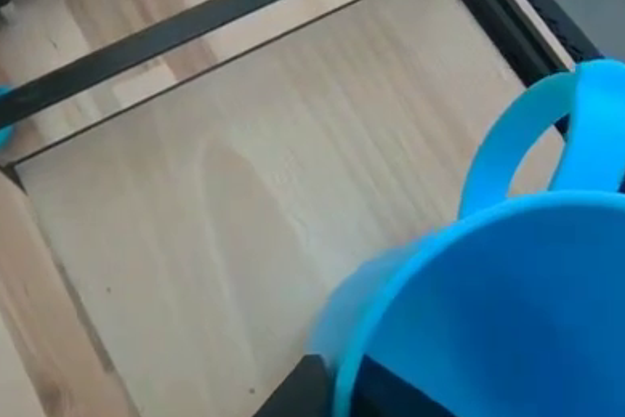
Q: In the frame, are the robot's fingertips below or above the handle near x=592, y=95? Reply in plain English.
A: The robot's fingertips appear below the handle near x=592, y=95 in the frame.
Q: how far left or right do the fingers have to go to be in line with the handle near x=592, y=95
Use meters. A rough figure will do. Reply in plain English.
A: The horizontal offset in the image from the tool tip to the handle near x=592, y=95 is 0.06 meters right.
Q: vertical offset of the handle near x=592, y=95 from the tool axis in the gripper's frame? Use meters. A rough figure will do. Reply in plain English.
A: For the arm to point straight at the handle near x=592, y=95, its up/down shift in the gripper's own frame is 0.05 meters up.
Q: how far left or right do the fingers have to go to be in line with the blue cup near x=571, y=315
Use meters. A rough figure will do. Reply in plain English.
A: The horizontal offset in the image from the tool tip to the blue cup near x=571, y=315 is 0.06 meters right.
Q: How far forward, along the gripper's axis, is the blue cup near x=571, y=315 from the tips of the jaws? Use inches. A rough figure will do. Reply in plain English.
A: Measured along the approach axis, the fingertips are short of the blue cup near x=571, y=315 by 1 inch.
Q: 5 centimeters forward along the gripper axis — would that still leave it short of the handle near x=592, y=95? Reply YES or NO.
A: NO
